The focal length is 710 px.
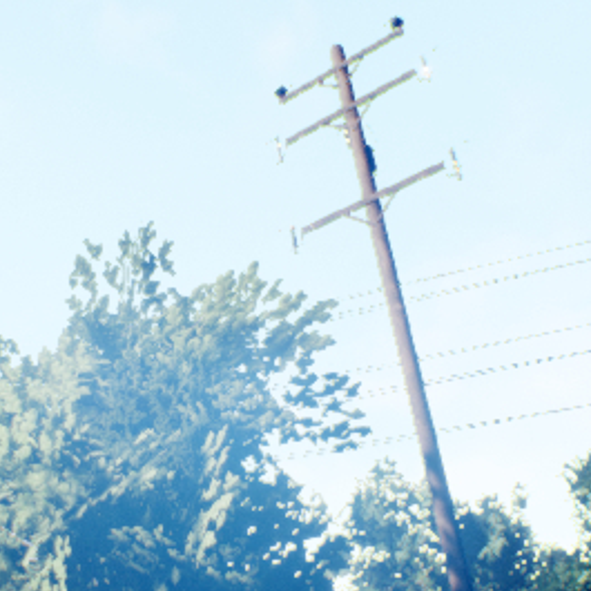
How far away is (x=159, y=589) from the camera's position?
170 inches

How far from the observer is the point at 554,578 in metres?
63.7

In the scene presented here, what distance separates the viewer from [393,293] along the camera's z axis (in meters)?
9.30

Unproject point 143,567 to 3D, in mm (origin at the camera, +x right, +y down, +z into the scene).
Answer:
(-1015, 1838, 4441)

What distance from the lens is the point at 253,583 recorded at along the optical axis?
19.0ft

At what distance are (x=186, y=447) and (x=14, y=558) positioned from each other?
1551 mm

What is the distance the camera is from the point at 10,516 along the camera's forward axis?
508cm

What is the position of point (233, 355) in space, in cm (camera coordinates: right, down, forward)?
(-68, 68, 710)

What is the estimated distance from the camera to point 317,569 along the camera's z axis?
18.4 ft

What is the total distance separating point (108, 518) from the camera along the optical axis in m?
5.03

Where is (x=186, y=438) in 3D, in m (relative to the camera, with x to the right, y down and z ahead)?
(-0.91, 1.20, 5.57)

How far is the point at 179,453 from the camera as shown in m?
5.21

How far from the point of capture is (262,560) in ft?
19.3
